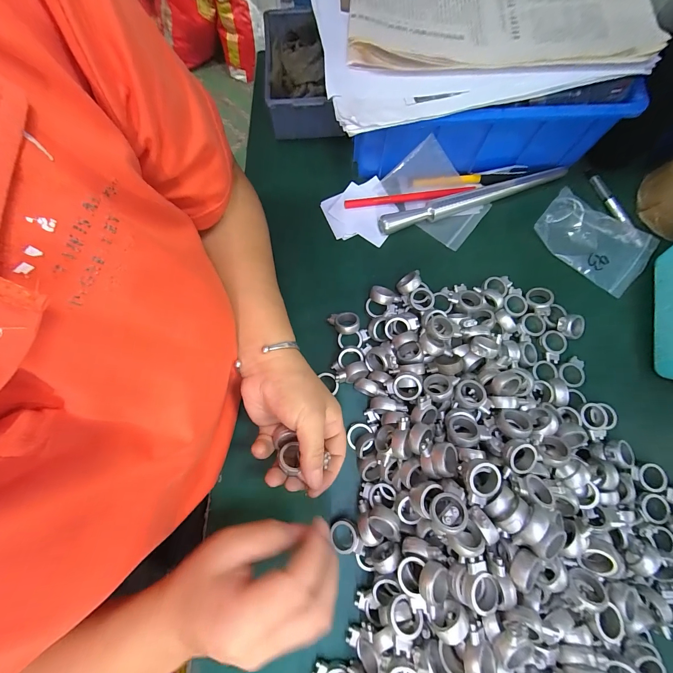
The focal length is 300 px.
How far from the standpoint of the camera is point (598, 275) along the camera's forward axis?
1.100 feet

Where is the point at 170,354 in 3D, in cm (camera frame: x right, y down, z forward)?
(-10.2, 1.1, 18.5)

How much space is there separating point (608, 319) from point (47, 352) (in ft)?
1.546

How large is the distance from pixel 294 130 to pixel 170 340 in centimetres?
33.1

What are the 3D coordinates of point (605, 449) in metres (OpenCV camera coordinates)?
(0.253, 0.107, 0.284)

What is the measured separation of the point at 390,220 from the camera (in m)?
0.340

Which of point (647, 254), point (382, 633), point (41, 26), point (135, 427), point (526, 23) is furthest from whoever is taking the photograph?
point (647, 254)

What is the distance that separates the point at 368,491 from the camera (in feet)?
0.902

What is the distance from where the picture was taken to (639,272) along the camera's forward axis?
33.5 cm

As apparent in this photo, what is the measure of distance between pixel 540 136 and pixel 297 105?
0.876 ft

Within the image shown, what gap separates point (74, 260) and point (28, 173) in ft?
0.107

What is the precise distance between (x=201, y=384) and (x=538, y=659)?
1.002ft

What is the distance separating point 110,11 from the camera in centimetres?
12.4

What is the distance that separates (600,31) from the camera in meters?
0.277

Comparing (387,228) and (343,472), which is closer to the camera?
(343,472)

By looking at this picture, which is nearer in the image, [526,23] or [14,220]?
[14,220]

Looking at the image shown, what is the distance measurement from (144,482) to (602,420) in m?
0.389

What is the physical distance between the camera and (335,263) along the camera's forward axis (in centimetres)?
34.9

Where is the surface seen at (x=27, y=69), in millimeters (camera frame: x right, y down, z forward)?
(-110, -95, 108)

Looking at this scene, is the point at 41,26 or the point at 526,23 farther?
the point at 526,23

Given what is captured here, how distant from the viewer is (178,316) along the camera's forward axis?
0.607ft

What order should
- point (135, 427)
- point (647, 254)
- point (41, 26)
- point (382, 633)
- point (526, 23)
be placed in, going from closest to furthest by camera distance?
point (41, 26), point (135, 427), point (382, 633), point (526, 23), point (647, 254)

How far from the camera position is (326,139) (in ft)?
1.290
